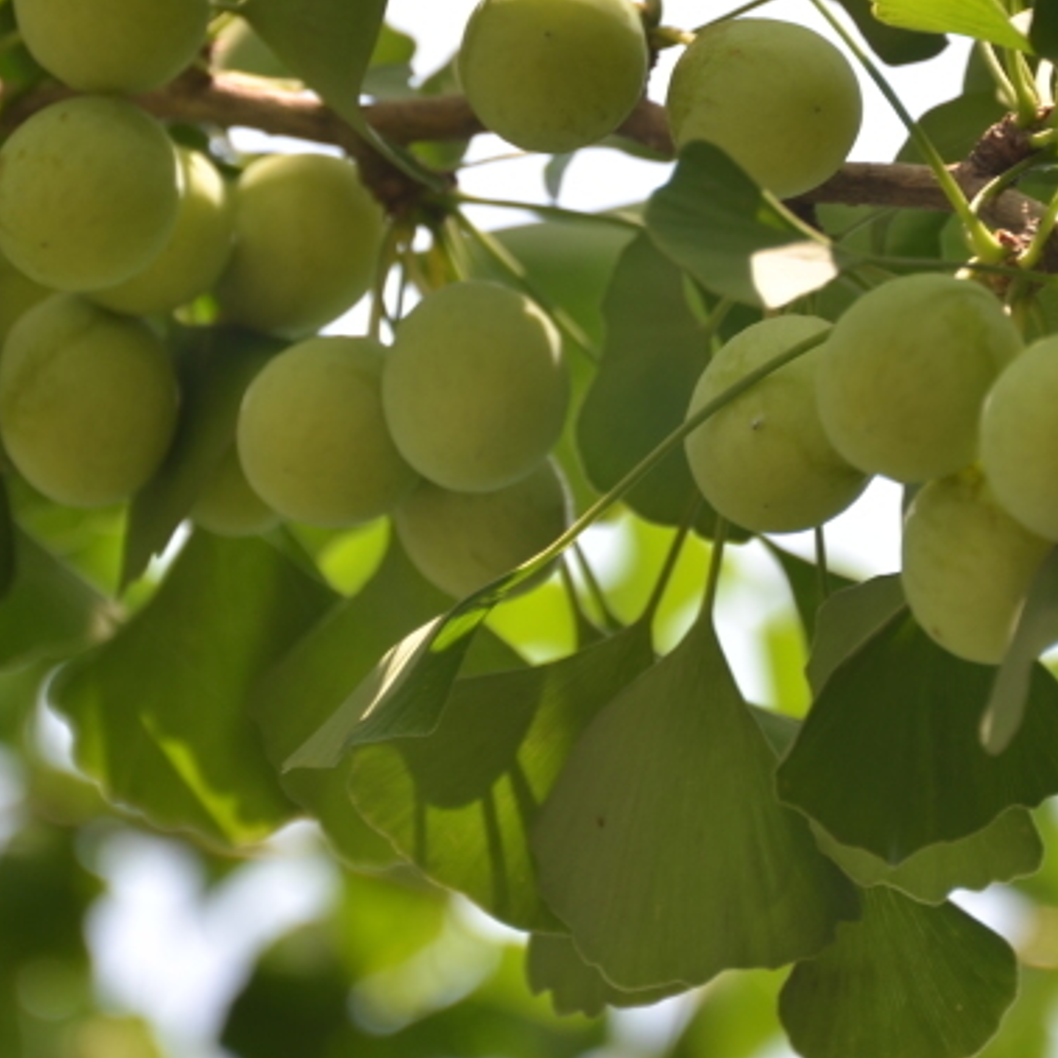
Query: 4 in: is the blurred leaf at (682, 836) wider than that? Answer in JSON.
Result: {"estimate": false}
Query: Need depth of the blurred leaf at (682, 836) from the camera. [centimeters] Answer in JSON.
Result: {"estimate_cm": 35.8}
